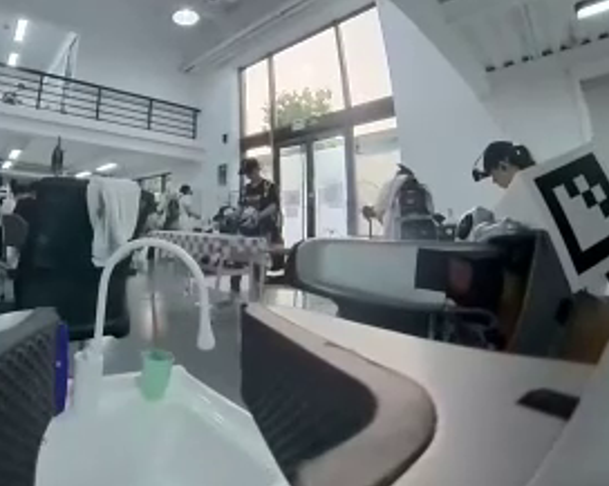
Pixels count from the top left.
Which is closer: the spot at x=280, y=359, the spot at x=265, y=124?
Answer: Of the spot at x=280, y=359 and the spot at x=265, y=124, the camera is closer to the spot at x=280, y=359.
Which is closer: the spot at x=54, y=79, the spot at x=162, y=377?
Answer: Of the spot at x=54, y=79 and the spot at x=162, y=377, the camera is closer to the spot at x=162, y=377.
Which is closer: the spot at x=413, y=247, the spot at x=79, y=72?
Answer: Of the spot at x=413, y=247 and the spot at x=79, y=72, the camera is closer to the spot at x=413, y=247.
Tell me how far into the scene the spot at x=30, y=157 sits, measured from the camera.
Answer: From where the picture was taken, the spot at x=30, y=157 is about 4.68 m away.
